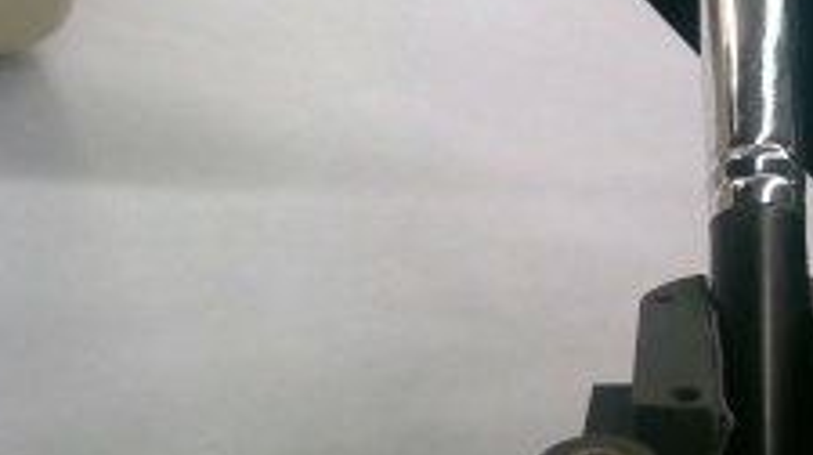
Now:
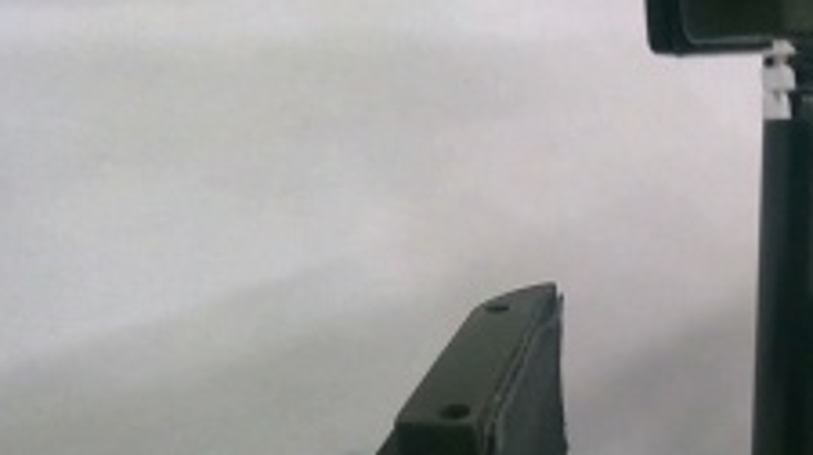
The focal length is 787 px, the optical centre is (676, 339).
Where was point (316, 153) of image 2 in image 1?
[388, 315]
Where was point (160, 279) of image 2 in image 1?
[238, 406]
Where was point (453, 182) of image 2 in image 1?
[507, 347]
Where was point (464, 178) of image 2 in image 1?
[517, 345]
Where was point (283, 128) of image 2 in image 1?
[362, 293]
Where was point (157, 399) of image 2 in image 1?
out of view
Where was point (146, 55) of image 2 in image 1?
[257, 231]
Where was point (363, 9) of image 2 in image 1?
[441, 207]
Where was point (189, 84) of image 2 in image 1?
[289, 254]
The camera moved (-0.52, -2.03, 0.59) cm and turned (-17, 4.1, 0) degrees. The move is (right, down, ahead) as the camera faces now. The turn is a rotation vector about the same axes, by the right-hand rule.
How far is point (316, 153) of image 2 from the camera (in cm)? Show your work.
Match in image 1: (388, 315)
Lens distortion: small
Without the rotation = (388, 315) rotated by (17, -4.1, 0) degrees = (303, 67)
Parallax in y = 67 - 153 = -86 px
Pixels from centre = 67 - 339 = -272 px
Depth = (focal length * move down - pixels from centre * move ahead) / parallax = (787 * (-2.03) - (-272) * 0.59) / (-86) = (-1597.61 - (-160.48)) / (-86) = -1437.13 / (-86) = 16.7 cm
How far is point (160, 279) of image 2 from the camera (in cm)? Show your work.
Match in image 1: (238, 406)
Lens distortion: small
Without the rotation = (238, 406) rotated by (17, -4.1, 0) degrees = (151, 167)
Parallax in y = 167 - 279 = -112 px
Pixels from centre = 167 - 339 = -172 px
Depth = (focal length * move down - pixels from centre * move ahead) / parallax = (787 * (-2.03) - (-172) * 0.59) / (-112) = (-1597.61 - (-101.48)) / (-112) = -1496.13 / (-112) = 13.4 cm
